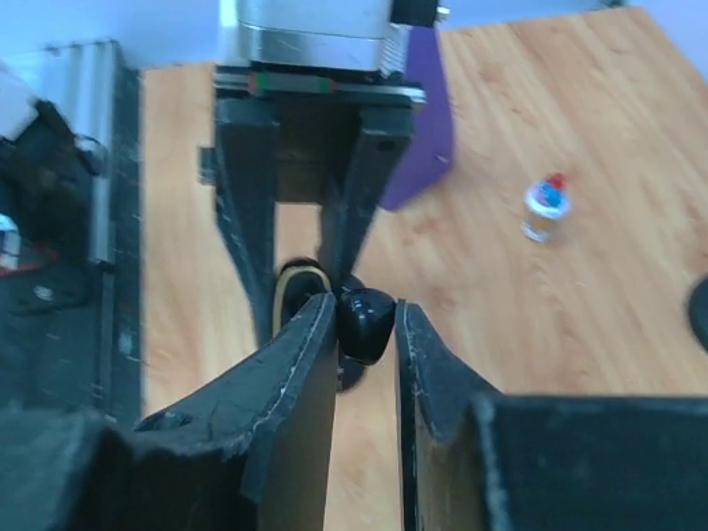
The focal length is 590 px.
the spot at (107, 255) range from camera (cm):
59
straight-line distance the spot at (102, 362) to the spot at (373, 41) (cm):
46
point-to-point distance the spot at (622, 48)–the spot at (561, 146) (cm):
22
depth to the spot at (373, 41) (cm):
17
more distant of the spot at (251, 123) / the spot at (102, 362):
spot at (102, 362)
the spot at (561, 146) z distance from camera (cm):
66
